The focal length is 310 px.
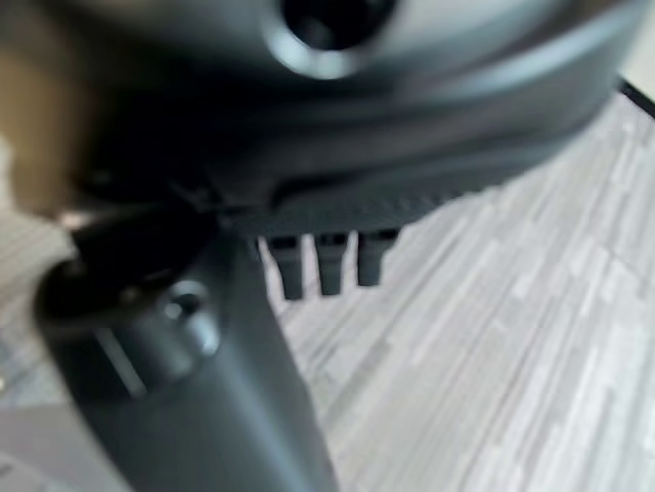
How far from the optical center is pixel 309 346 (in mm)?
537

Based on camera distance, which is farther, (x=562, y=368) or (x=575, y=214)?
(x=575, y=214)

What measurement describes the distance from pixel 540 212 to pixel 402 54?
87.0 centimetres

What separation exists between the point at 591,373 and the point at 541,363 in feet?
0.396

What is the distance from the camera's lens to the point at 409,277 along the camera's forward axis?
0.612 metres

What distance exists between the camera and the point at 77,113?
4.5 cm

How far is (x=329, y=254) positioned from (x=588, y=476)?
77.3cm

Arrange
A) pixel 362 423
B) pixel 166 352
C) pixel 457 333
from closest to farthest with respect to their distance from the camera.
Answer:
pixel 166 352 → pixel 362 423 → pixel 457 333

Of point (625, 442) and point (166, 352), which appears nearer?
point (166, 352)

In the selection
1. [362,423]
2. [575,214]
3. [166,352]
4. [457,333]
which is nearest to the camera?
[166,352]

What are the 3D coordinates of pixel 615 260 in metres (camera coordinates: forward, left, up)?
(0.748, -0.704, -0.010)

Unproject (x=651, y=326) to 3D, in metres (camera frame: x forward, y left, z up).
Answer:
(0.705, -0.754, -0.162)

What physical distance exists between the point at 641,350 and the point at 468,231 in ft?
1.543

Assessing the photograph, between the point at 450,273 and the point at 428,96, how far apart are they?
643 millimetres

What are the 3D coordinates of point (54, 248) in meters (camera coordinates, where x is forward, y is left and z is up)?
(0.521, 0.461, 0.014)

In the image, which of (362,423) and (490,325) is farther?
(490,325)

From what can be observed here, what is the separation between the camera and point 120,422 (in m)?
0.055

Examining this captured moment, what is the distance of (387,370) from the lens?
0.542 m

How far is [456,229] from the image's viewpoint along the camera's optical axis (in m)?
0.675

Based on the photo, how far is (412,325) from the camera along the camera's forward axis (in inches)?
22.82

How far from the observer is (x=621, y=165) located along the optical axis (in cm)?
87.0

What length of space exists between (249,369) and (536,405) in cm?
70.9

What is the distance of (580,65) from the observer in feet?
0.138
